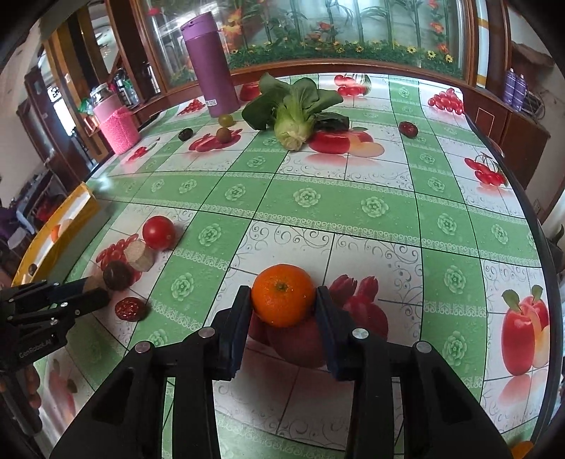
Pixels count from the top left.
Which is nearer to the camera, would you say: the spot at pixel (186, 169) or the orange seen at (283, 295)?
the orange seen at (283, 295)
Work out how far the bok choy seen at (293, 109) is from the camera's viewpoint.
roughly 220 mm
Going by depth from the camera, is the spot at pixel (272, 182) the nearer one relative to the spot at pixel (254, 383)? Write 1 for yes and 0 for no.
0
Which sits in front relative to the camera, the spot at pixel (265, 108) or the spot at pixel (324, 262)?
the spot at pixel (324, 262)
